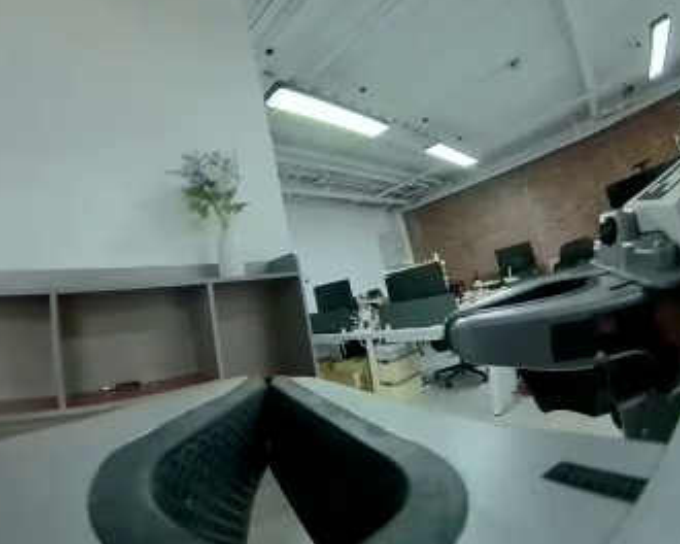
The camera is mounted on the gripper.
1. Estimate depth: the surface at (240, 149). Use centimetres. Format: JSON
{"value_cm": 89.7}
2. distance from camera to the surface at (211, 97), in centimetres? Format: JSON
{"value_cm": 84.4}
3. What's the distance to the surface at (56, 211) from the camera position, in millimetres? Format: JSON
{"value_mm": 496}
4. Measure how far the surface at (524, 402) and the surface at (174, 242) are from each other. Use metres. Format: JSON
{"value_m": 2.967}
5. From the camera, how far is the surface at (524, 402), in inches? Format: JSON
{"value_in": 100.1}
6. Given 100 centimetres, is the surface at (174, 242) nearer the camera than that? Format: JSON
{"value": true}
